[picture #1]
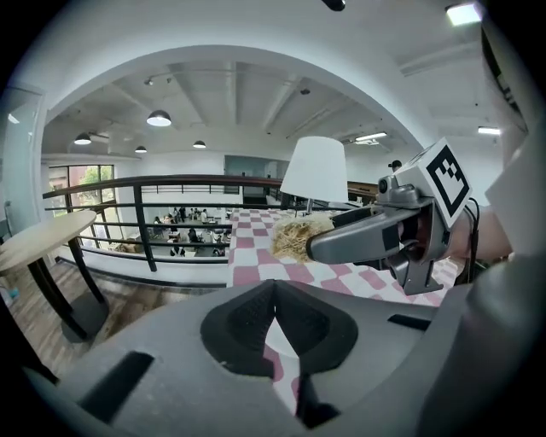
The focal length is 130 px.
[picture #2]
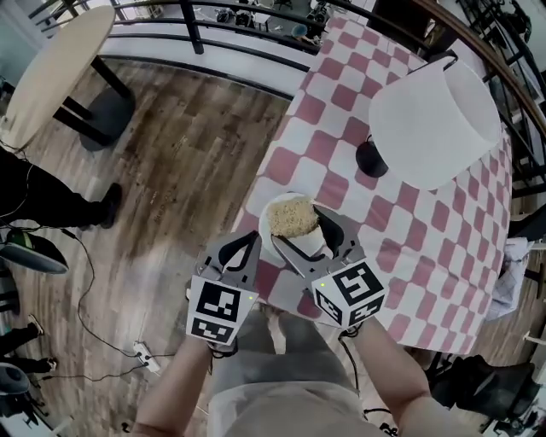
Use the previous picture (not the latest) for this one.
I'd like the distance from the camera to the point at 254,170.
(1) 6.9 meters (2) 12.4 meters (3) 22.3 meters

(1) 6.9 meters

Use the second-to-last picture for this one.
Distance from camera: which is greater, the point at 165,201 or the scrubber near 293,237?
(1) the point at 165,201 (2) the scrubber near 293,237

(1) the point at 165,201

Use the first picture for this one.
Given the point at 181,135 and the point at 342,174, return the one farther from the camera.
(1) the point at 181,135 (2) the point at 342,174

(1) the point at 181,135

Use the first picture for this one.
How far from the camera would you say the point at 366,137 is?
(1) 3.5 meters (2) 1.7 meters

(1) 3.5 meters

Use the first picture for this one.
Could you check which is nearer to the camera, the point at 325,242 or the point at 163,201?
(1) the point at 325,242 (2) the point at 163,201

(1) the point at 325,242

